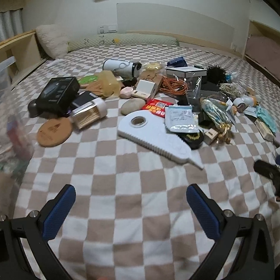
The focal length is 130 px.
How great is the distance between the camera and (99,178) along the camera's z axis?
8.04 inches

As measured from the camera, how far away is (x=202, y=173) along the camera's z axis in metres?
0.210

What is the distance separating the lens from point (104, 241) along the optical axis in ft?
0.437

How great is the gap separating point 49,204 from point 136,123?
0.749 ft

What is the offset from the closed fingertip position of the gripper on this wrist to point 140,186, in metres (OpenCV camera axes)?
(0.012, 0.030, 0.069)

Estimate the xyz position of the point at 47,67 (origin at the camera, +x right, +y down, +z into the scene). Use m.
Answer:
(-0.549, -0.463, 0.573)

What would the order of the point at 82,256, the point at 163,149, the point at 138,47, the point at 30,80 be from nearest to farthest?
the point at 82,256 < the point at 163,149 < the point at 30,80 < the point at 138,47

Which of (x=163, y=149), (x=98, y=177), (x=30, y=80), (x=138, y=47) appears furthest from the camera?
(x=138, y=47)

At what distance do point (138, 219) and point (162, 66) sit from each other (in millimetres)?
508

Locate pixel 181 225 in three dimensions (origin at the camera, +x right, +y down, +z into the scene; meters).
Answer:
(0.062, 0.120, 0.153)

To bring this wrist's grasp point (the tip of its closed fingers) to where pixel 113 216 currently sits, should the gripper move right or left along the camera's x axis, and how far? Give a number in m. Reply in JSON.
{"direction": "left", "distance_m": 0.027}

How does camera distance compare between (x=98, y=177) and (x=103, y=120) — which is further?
(x=103, y=120)

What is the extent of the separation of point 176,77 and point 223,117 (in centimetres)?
20.6

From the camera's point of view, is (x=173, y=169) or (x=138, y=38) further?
(x=138, y=38)

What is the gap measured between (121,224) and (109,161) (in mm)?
111

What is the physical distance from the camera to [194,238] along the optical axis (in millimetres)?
139

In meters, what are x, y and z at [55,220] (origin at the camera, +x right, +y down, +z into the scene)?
(-0.055, 0.053, 0.062)

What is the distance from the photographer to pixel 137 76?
17.42 inches

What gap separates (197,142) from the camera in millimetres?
239

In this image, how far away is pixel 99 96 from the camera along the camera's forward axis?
14.33 inches

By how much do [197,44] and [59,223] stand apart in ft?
4.802

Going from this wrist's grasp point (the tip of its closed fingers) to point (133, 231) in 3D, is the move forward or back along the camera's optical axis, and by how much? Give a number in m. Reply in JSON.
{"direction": "forward", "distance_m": 0.020}

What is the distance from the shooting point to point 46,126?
0.881 feet

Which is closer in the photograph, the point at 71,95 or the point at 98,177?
the point at 98,177

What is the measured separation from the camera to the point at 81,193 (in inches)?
7.18

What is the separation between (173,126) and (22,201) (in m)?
0.327

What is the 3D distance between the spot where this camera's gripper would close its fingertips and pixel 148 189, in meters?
0.077
